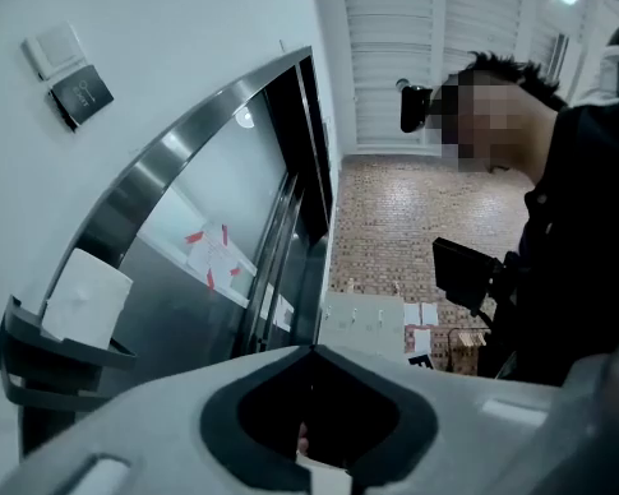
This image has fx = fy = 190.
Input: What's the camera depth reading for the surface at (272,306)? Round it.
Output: roughly 4 feet
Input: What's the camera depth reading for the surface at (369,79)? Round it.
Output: roughly 11 feet
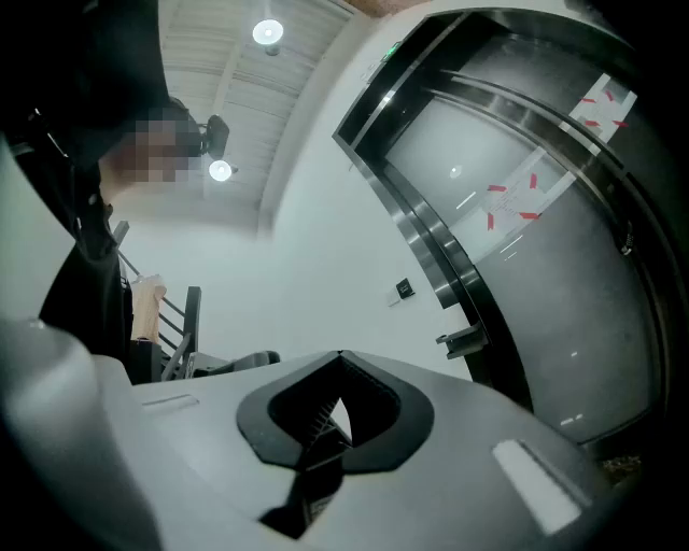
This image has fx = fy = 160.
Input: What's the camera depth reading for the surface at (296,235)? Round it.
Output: roughly 8 feet
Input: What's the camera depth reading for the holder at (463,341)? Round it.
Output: roughly 2 feet
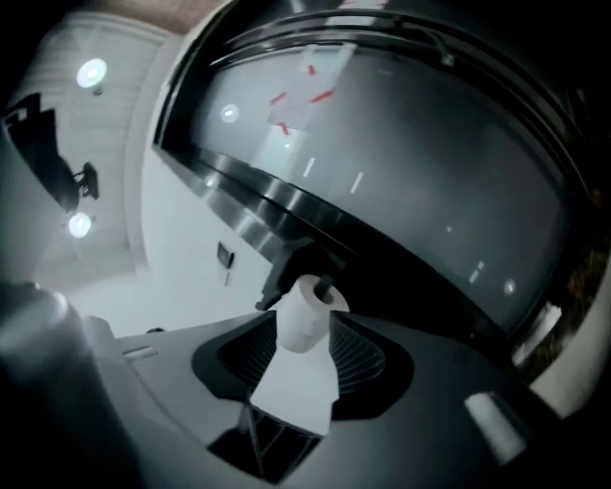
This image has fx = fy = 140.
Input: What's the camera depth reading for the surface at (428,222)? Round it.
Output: roughly 1 foot
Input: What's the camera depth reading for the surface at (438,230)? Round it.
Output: roughly 1 foot
